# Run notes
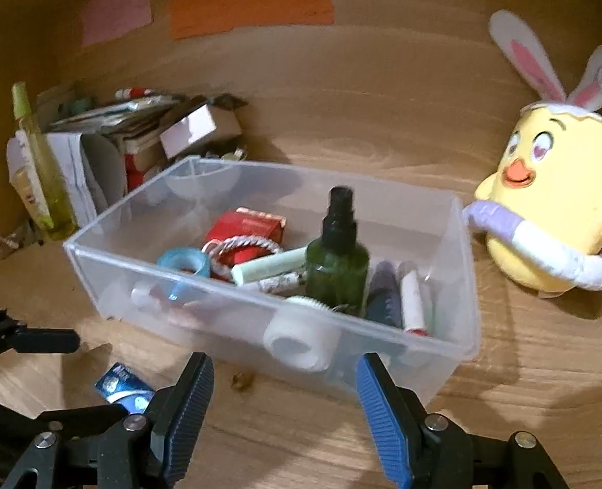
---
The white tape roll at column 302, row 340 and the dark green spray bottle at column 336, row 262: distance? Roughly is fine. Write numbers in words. Six centimetres
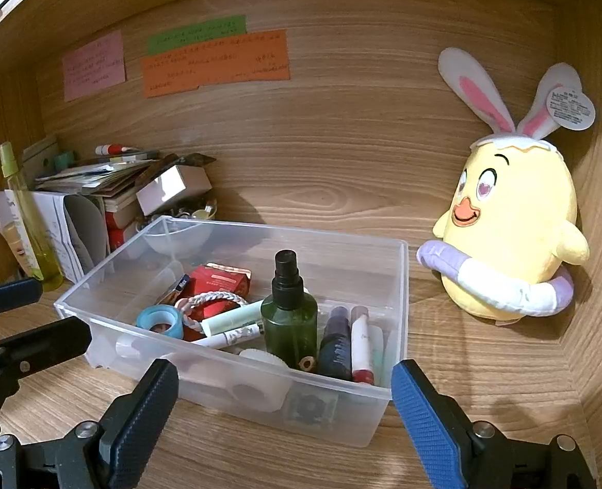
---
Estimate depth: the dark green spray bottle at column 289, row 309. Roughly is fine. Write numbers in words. Twenty-two centimetres
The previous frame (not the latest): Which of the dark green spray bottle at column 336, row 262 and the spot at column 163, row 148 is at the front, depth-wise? The dark green spray bottle at column 336, row 262
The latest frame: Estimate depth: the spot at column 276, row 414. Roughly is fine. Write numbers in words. Eighteen centimetres
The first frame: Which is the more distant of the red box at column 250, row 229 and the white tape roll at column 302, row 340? The red box
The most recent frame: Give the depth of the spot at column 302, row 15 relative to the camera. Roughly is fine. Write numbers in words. Thirty centimetres
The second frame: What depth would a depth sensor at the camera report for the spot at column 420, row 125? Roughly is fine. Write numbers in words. Thirty-three centimetres
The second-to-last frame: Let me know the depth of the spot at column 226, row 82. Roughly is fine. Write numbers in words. Thirty-six centimetres
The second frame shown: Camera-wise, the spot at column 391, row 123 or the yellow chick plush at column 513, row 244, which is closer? The yellow chick plush at column 513, row 244
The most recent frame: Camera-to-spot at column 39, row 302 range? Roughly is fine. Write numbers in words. Thirty-two centimetres
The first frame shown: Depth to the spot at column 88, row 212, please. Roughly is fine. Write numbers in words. Thirty-two centimetres
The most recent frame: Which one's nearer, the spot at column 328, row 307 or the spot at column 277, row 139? The spot at column 328, row 307
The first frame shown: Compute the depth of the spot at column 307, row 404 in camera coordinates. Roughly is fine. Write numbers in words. Seventeen centimetres
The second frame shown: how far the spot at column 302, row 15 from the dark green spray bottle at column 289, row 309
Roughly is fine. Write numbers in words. Thirty-two centimetres
